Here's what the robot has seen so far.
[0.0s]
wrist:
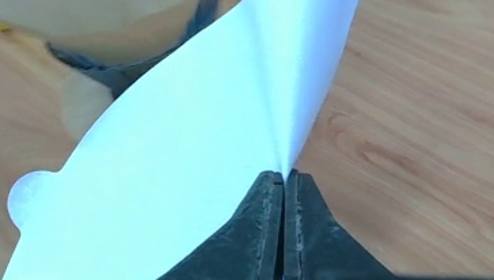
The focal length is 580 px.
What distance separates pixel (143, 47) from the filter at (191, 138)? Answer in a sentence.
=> The actual distance between pixel (143, 47) and the filter at (191, 138) is close to 13.4 centimetres.
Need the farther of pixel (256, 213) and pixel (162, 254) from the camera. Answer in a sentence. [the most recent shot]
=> Out of pixel (256, 213) and pixel (162, 254), the one further from the camera is pixel (162, 254).
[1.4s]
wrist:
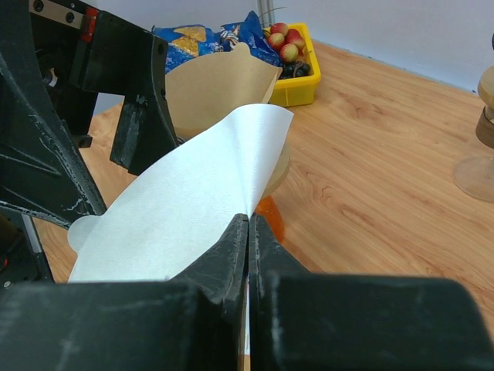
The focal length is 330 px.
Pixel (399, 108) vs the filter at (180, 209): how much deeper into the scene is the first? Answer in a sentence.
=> The depth gap between the filter at (180, 209) and the farther pixel (399, 108) is 42.0 centimetres.
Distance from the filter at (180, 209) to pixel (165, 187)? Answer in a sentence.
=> Taking depth into account, pixel (165, 187) and the filter at (180, 209) are 1.2 centimetres apart.
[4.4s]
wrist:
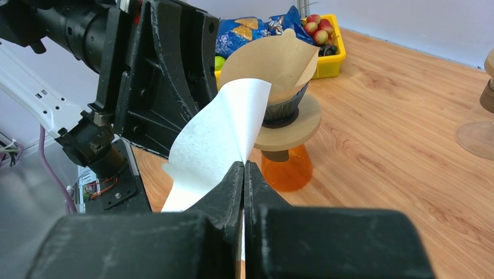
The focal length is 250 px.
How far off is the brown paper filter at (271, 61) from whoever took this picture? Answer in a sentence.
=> The brown paper filter at (271, 61) has a depth from the camera of 32.0 centimetres.
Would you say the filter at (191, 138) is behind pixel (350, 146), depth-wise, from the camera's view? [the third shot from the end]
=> No
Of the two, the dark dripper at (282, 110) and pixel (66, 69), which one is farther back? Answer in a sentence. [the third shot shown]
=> Of the dark dripper at (282, 110) and pixel (66, 69), the more distant from the viewpoint is pixel (66, 69).
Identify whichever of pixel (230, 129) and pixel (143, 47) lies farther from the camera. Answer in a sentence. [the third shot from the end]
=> Of pixel (230, 129) and pixel (143, 47), the one with the larger depth is pixel (143, 47).
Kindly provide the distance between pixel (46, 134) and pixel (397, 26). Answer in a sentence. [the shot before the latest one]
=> From pixel (46, 134) to pixel (397, 26) it is 68.7 centimetres.
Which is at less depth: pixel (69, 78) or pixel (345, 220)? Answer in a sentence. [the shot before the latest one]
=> Out of pixel (69, 78) and pixel (345, 220), closest to the camera is pixel (69, 78).
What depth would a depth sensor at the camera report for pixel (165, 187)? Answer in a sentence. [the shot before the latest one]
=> The range from the camera to pixel (165, 187) is 15.4 centimetres.
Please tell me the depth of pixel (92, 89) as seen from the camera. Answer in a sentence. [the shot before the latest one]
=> The camera is separated from pixel (92, 89) by 21.1 centimetres.
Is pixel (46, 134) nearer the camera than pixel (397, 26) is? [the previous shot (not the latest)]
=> Yes
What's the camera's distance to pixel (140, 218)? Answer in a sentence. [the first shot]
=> Measured from the camera, pixel (140, 218) is 15.9 centimetres away.
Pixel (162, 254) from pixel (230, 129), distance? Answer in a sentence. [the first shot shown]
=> In the real scene, pixel (162, 254) and pixel (230, 129) are separated by 3.9 centimetres, point to point.
